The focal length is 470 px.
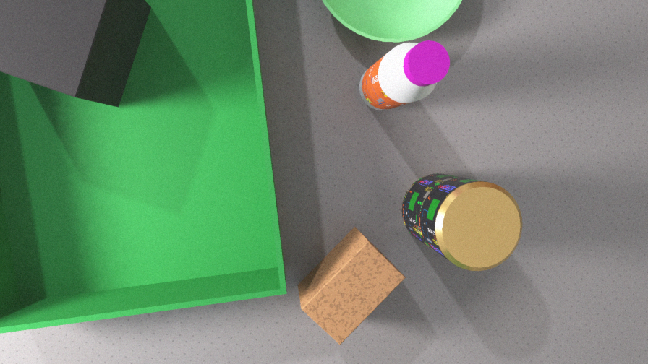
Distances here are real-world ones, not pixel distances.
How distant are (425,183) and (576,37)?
229mm

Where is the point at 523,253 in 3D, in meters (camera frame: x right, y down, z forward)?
(0.214, 0.077, 0.499)

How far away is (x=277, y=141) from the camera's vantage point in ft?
1.519

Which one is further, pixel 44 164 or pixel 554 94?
pixel 554 94

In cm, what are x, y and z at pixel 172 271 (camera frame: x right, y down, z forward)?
(-15.0, 8.9, 46.0)

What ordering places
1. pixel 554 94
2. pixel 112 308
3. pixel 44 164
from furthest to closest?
pixel 554 94 → pixel 44 164 → pixel 112 308

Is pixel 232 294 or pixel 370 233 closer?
pixel 232 294

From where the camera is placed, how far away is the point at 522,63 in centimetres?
48.2

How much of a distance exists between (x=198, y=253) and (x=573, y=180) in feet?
1.310

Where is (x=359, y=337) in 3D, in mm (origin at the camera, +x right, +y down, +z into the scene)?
(37, 163, 488)

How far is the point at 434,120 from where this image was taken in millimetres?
477

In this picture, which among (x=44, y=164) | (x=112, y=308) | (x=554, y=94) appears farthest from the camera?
(x=554, y=94)

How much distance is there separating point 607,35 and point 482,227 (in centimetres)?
27.9

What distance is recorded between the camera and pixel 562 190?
0.498 metres

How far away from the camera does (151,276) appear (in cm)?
45.8

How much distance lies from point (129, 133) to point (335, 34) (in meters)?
0.221

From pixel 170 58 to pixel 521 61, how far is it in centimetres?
35.3

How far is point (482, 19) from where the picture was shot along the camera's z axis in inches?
18.65

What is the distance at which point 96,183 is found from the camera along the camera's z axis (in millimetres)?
446

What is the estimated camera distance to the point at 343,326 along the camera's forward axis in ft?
1.349

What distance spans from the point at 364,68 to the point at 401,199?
0.139 metres

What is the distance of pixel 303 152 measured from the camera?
1.530ft
